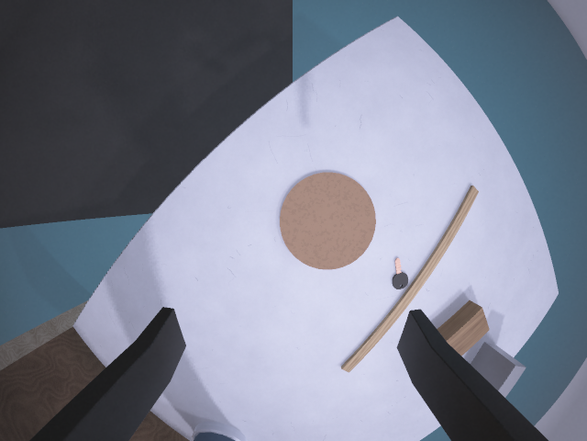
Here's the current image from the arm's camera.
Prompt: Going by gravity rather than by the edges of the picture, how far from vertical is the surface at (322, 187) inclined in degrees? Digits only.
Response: 90

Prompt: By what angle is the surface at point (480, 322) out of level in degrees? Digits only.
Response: 0

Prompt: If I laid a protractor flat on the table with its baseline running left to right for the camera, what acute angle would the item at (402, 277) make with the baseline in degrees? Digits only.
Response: 77

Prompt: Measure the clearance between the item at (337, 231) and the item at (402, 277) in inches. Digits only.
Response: 1.5

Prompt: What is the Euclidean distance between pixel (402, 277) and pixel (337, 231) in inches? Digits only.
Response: 3.8

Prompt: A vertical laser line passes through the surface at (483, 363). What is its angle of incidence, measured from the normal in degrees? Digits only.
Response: 90

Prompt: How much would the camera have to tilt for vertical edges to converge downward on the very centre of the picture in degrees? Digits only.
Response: 4

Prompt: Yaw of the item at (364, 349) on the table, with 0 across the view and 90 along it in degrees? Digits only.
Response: 54

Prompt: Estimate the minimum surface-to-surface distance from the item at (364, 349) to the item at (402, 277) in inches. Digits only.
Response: 0.2

